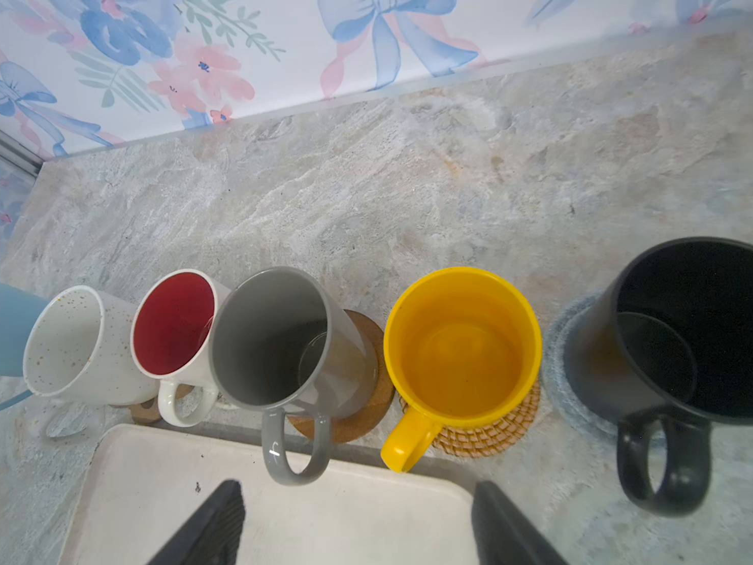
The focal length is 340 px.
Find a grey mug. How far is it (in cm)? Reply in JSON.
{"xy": [293, 358], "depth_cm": 29.5}
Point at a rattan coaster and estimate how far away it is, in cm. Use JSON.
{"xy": [482, 441], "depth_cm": 25.2}
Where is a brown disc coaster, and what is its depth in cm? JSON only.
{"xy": [360, 422], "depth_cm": 27.8}
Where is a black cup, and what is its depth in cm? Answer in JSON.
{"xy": [709, 339], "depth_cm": 20.6}
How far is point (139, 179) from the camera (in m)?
0.50
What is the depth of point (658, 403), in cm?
15.7
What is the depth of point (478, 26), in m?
0.36
